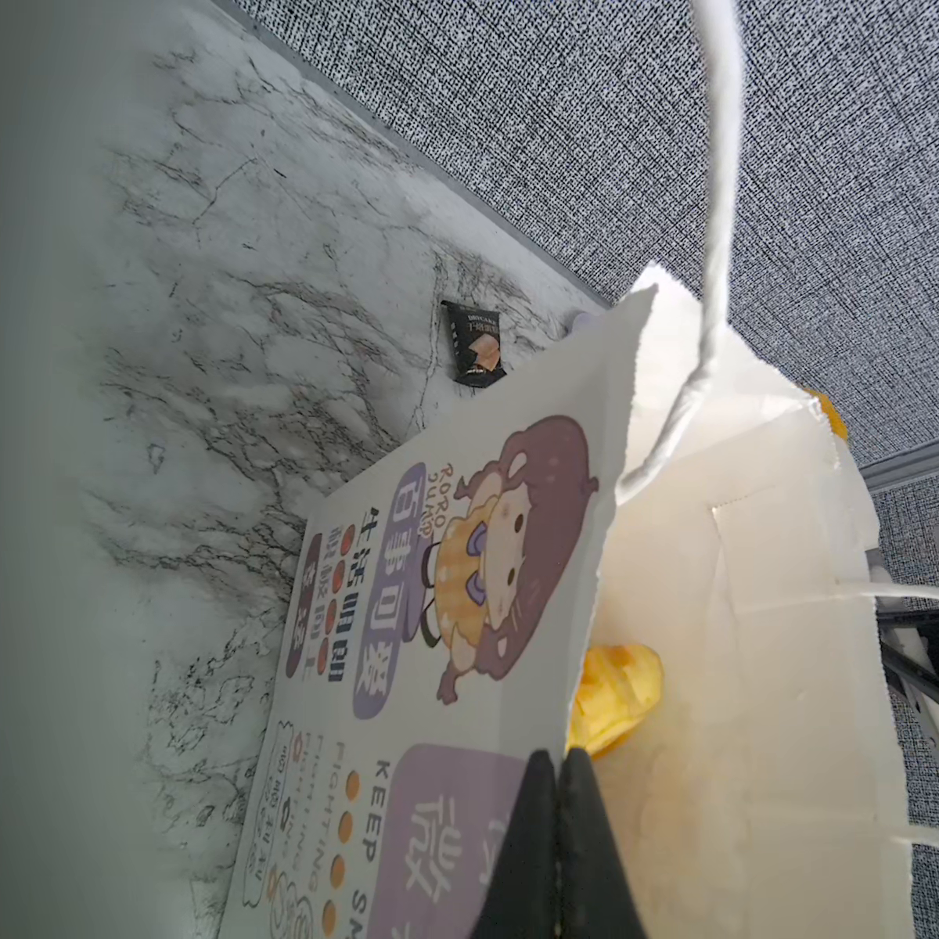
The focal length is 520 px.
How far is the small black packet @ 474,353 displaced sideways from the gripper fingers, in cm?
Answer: Left 5 centimeters.
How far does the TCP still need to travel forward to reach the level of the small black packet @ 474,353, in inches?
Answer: About 15 inches.
